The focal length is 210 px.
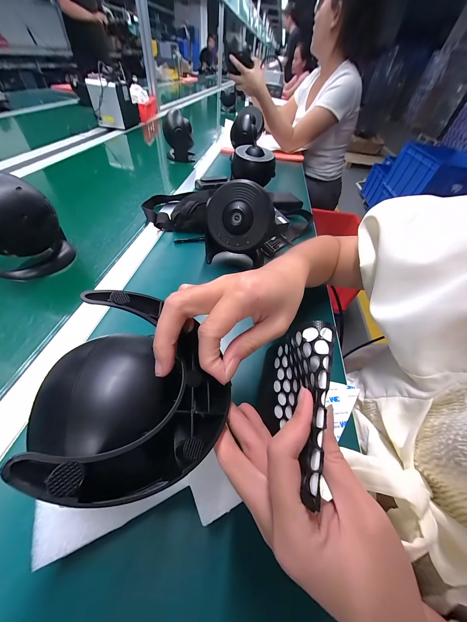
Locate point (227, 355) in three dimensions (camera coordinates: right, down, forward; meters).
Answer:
(-0.004, 0.031, 0.145)

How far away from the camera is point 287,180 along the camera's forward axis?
956 millimetres

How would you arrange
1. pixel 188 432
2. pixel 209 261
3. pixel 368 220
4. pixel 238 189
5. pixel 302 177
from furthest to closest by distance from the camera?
pixel 302 177, pixel 209 261, pixel 238 189, pixel 368 220, pixel 188 432

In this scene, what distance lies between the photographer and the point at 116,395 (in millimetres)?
148

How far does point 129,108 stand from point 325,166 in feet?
3.139

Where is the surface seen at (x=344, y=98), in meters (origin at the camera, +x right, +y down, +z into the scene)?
(0.477, -0.911, 0.910)

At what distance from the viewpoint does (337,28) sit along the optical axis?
2.617 feet

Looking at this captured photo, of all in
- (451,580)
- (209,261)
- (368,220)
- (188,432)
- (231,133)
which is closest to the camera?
(188,432)

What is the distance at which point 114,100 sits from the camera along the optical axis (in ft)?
2.953

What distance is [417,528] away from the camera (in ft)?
0.515

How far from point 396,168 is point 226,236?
7.457ft

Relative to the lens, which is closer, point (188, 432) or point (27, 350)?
point (188, 432)

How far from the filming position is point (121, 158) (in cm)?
101.8

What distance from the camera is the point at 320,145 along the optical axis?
99.6cm

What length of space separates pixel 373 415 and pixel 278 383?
0.142 metres

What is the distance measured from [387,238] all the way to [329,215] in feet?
3.074

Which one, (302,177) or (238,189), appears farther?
(302,177)

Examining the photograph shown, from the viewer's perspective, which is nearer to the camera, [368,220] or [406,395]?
[406,395]

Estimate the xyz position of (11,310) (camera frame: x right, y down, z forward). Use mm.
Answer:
(-320, -1, 306)

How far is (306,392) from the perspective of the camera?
134mm

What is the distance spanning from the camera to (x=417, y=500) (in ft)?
0.507

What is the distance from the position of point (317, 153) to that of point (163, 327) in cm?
125.9

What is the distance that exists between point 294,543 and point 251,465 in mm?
38
